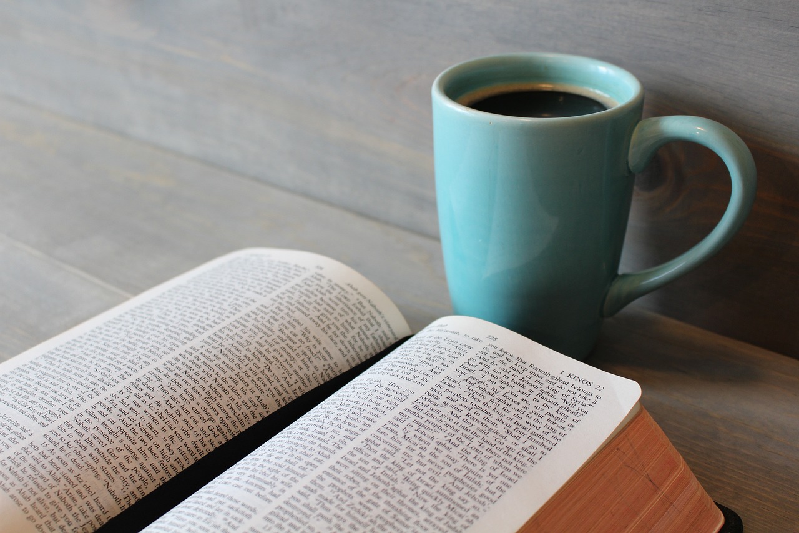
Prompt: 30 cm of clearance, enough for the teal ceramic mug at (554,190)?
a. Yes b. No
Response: a

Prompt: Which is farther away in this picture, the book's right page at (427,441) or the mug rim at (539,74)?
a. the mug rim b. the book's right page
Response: a

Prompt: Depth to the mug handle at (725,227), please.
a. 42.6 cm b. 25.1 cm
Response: a

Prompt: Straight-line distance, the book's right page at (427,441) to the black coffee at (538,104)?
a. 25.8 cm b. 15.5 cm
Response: b

